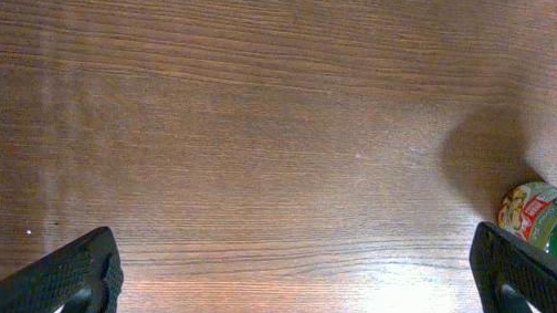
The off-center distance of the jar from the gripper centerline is 20.4 centimetres to the right.
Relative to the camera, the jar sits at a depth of 28.1 centimetres.
